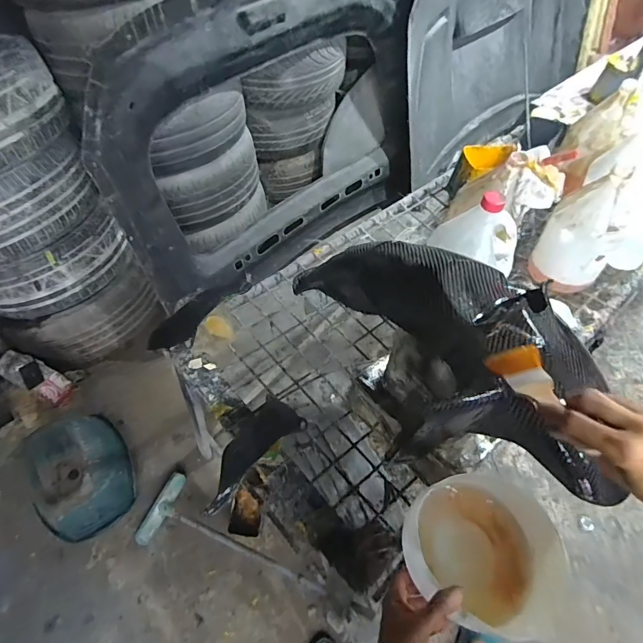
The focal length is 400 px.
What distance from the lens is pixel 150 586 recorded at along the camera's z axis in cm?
120.0

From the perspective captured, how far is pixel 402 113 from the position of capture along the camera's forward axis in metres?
1.874

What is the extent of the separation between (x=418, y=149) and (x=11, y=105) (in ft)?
5.430

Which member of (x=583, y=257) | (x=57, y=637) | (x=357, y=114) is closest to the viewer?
(x=583, y=257)

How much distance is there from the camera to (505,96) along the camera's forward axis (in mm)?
2366

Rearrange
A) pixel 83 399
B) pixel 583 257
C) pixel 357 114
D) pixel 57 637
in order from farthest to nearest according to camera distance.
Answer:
1. pixel 357 114
2. pixel 83 399
3. pixel 57 637
4. pixel 583 257

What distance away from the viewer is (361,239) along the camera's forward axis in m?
1.074

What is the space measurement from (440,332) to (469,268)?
103mm

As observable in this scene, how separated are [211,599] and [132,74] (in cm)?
160.2

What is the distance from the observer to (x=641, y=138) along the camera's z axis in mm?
961

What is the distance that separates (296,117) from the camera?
1886 millimetres

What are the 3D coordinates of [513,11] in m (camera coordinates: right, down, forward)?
(0.947, -1.530, 2.137)

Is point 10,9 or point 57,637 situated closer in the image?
point 57,637

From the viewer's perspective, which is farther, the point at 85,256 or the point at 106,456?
the point at 85,256

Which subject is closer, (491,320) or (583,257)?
(491,320)

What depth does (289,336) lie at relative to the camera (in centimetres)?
87.9

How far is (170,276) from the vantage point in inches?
57.42

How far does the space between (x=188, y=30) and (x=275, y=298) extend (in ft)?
3.136

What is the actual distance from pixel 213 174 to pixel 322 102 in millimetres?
676

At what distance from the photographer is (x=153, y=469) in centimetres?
141.8

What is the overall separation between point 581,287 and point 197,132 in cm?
132.2

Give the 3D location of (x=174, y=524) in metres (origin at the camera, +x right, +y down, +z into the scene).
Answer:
(-0.510, 0.705, 1.306)

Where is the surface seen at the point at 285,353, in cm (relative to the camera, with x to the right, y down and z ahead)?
(-8.1, 7.2, 85.0)
